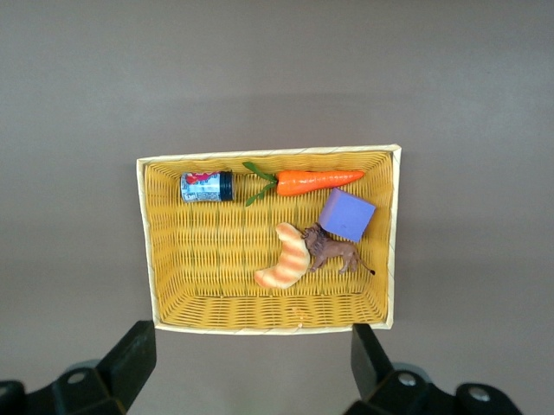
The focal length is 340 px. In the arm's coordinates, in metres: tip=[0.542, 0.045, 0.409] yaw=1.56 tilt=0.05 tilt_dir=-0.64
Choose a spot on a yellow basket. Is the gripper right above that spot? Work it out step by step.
Yellow basket: pixel (148, 251)
Spot straight below the gripper: (277, 206)
Gap right in the picture ≈ -0.201 m
Gap up in the picture ≈ -0.060 m
Picture right, in the arm's axes = (cos(yaw), sin(yaw)) = (cos(1.56), sin(1.56)) = (0.011, 1.000)
Picture up, in the arm's axes = (-sin(yaw), cos(yaw)) = (-1.000, 0.011)
Move = gap right · picture right + gap up · picture up = -0.201 · (0.011, 1.000) + (-0.060) · (-1.000, 0.011) = (0.058, -0.202) m
Goal = tip + move = (0.542, 0.045) + (0.058, -0.202) = (0.600, -0.157) m
Length of the move = √(0.058² + (-0.202)²) = 0.210 m
Lined up (within 0.02 m)? 0.210 ≥ 0.02, so no
